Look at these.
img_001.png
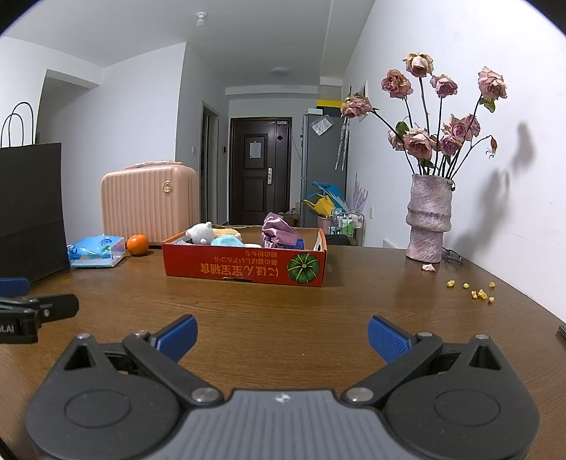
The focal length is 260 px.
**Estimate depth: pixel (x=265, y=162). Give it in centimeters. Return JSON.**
{"estimate_cm": 481}

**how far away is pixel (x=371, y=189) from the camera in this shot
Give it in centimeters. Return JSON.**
{"estimate_cm": 201}

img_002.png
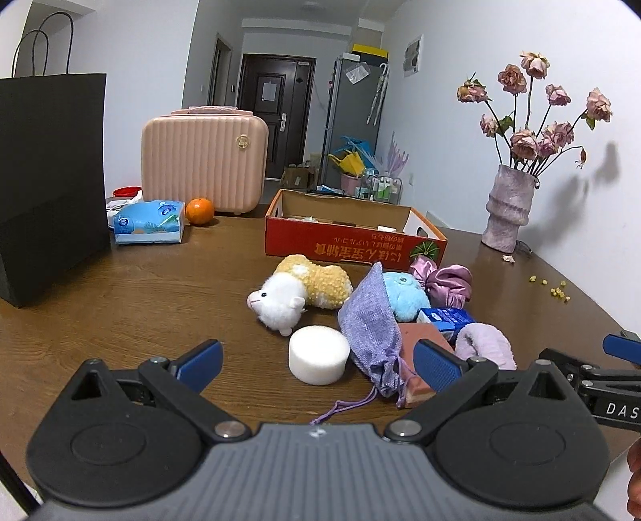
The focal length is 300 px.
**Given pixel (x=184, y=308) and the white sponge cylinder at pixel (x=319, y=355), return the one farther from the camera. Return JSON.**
{"estimate": "pixel (x=184, y=308)"}

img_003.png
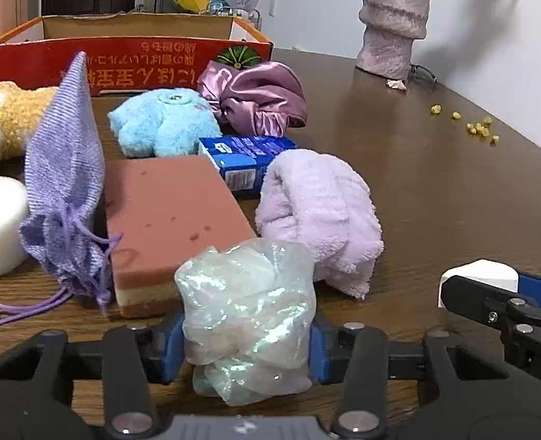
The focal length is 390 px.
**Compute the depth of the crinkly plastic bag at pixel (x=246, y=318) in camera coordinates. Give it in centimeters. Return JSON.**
{"estimate_cm": 12}

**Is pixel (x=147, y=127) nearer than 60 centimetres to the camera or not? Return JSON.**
{"estimate": true}

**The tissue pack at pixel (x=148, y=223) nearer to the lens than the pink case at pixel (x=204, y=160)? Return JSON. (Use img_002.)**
{"estimate": true}

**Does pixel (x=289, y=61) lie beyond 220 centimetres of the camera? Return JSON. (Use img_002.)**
{"estimate": true}

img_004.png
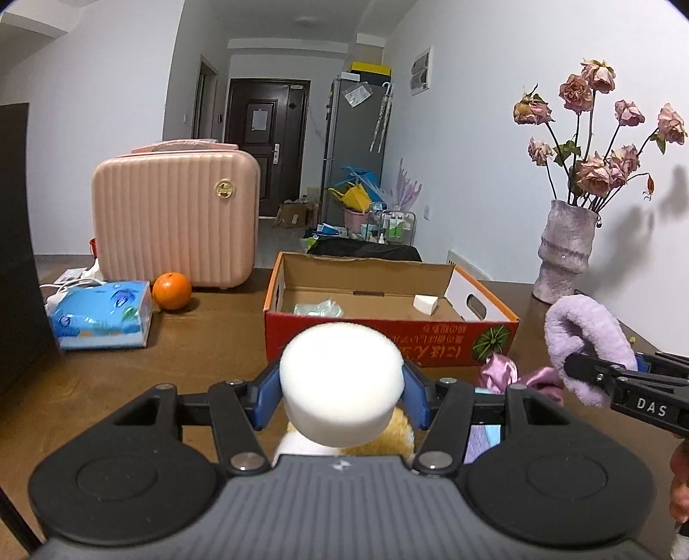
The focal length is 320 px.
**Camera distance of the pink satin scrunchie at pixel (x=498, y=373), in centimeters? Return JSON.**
{"estimate_cm": 31}

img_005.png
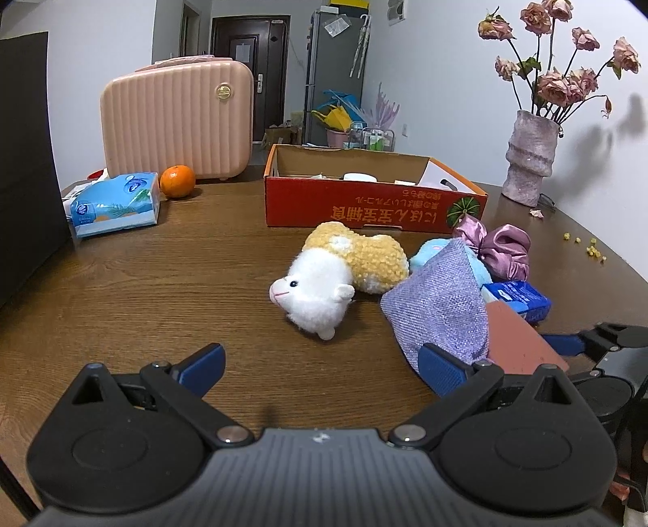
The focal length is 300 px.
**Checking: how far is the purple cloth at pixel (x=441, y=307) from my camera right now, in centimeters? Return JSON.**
{"estimate_cm": 20}

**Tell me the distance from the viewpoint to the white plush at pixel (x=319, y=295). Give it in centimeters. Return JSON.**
{"estimate_cm": 23}

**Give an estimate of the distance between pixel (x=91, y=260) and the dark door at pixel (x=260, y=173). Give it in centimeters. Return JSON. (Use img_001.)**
{"estimate_cm": 464}

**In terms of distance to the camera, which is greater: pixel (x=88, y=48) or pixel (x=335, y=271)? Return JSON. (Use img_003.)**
{"estimate": "pixel (x=88, y=48)"}

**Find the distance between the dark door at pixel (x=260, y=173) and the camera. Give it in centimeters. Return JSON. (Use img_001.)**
{"estimate_cm": 488}

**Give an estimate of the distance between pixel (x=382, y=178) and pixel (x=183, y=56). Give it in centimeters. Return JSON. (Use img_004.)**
{"estimate_cm": 228}

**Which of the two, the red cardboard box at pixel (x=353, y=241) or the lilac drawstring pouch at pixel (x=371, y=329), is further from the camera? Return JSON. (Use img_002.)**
{"estimate": "red cardboard box"}

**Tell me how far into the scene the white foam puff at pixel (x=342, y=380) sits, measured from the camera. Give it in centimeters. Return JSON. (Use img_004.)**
{"estimate_cm": 12}

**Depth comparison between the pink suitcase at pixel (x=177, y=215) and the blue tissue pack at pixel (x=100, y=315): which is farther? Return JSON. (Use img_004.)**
{"estimate": "pink suitcase"}

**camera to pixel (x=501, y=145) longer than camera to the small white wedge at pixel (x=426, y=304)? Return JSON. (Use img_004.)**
{"estimate": true}

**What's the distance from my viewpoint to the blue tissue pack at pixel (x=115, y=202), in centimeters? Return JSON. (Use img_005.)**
{"estimate_cm": 35}

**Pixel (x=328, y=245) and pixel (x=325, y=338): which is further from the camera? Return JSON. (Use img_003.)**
{"estimate": "pixel (x=328, y=245)"}

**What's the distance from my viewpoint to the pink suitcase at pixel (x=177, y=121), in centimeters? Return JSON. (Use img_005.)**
{"estimate_cm": 46}

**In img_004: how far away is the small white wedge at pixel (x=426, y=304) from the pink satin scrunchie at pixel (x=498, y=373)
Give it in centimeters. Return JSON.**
{"estimate_cm": 24}

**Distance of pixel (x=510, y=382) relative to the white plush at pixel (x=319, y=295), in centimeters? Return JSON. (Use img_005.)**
{"estimate_cm": 16}

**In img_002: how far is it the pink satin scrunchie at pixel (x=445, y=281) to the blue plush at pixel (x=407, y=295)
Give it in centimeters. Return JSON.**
{"estimate_cm": 7}

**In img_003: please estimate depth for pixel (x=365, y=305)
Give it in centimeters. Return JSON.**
{"estimate_cm": 21}

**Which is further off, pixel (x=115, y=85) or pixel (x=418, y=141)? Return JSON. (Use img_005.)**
{"estimate": "pixel (x=418, y=141)"}

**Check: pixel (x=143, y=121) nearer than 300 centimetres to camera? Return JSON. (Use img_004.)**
{"estimate": true}

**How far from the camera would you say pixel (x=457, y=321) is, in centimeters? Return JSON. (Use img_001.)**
{"estimate_cm": 36}

